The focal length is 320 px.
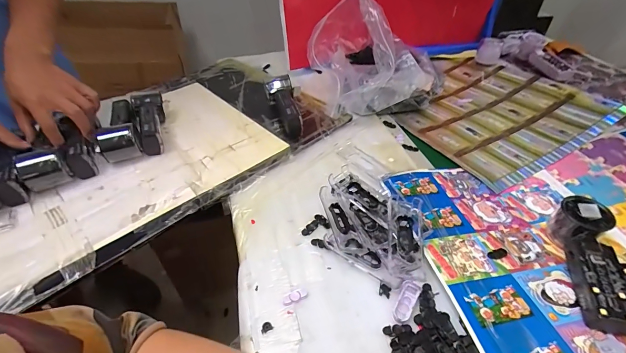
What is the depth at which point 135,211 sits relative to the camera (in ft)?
1.475

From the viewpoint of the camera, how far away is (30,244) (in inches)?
16.33

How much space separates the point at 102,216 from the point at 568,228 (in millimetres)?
632

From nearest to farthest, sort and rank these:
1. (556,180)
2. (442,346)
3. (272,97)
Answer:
1. (442,346)
2. (556,180)
3. (272,97)

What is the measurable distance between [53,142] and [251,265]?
388 mm

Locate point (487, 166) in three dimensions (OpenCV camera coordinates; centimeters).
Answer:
(30.7, -1.7, 56.0)

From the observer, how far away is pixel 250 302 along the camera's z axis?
0.366m

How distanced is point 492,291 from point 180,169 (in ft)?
1.541

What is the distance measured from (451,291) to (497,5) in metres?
0.901

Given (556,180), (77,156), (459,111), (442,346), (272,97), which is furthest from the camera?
(459,111)

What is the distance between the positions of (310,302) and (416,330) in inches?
4.64

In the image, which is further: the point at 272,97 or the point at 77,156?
the point at 272,97

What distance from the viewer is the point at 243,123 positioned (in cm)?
62.1

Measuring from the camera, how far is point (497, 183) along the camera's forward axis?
53.1 cm

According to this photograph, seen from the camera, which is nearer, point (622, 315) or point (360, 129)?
point (622, 315)

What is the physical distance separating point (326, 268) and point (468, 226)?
21.3cm

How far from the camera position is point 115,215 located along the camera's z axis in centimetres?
44.7

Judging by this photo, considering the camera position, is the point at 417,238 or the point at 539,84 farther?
the point at 539,84

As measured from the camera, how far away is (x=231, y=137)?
0.584 meters

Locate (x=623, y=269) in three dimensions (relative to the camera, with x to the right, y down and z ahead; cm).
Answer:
(36.6, 10.9, 37.5)

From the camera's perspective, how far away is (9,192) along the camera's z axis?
45.4cm

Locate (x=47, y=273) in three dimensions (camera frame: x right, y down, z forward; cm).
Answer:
(-32.0, 11.6, 38.4)

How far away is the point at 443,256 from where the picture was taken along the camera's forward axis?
0.400 meters
